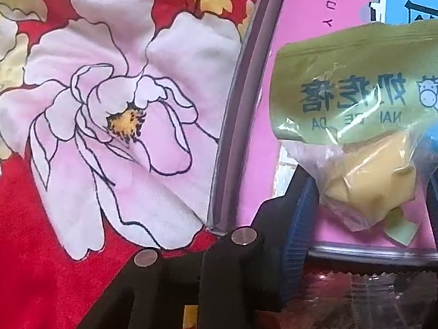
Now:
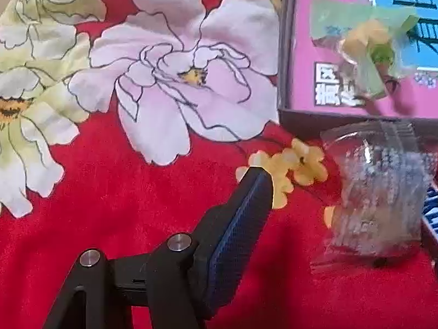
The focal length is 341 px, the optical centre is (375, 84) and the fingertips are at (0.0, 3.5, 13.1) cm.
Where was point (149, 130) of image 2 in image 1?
[59, 206]
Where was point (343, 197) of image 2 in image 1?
out of view
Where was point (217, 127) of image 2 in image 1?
[134, 225]
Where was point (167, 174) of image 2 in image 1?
[78, 270]
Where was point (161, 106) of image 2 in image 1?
[74, 174]
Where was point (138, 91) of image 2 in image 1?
[53, 144]
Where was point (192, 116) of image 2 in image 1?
[108, 199]
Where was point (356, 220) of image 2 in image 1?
out of view
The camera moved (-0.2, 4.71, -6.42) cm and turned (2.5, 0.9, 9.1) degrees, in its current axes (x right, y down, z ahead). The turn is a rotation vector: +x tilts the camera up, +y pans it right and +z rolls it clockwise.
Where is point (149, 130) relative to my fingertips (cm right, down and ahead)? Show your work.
Same point in image 1: (59, 206)
Lens distortion: too large to triangulate
Estimated depth ≈ 14.2 cm
Right of the camera ≈ -11.3 cm
Down from the camera ≈ 2.3 cm
Offset = (right, down, depth) − fingertips = (-11.3, 2.3, 14.2) − (0.0, 3.5, 13.1) = (-11.3, -1.2, 1.1) cm
Between the fingers? no
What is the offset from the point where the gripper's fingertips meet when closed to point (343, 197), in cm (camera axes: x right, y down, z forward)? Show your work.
Same point in image 1: out of view, so can't triangulate
Estimated depth ≈ 13.7 cm
Right of the camera ≈ -1.3 cm
Down from the camera ≈ 4.8 cm
Offset = (right, down, depth) − fingertips = (-1.3, 4.8, 13.7) − (0.0, 3.5, 13.1) = (-1.3, 1.3, 0.6) cm
Between the fingers? maybe
